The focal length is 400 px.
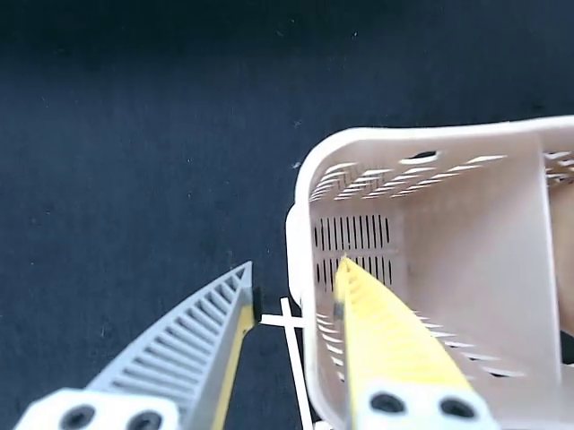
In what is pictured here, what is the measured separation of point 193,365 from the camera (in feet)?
0.296

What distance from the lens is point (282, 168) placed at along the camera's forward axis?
0.317m

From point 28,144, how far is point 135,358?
312mm

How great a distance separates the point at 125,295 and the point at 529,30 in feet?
1.229

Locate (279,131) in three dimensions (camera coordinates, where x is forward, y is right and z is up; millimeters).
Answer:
(321, -5, 69)

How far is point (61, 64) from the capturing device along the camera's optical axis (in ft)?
1.117

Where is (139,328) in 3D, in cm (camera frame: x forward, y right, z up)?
(30.6, -11.0, -8.3)

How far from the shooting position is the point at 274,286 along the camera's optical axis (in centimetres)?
30.3

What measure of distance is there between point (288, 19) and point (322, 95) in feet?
0.234

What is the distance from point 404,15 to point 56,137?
0.976 ft

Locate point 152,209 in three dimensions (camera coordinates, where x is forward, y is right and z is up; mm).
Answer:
(318, -105, 7)

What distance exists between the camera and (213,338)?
9.9 cm

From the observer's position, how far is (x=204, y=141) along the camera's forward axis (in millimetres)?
324

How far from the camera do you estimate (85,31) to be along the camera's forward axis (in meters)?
0.343

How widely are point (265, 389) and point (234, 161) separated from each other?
0.564 ft

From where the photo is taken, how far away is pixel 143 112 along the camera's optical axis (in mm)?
331

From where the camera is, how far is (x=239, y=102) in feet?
1.071

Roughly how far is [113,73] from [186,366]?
31.5 cm
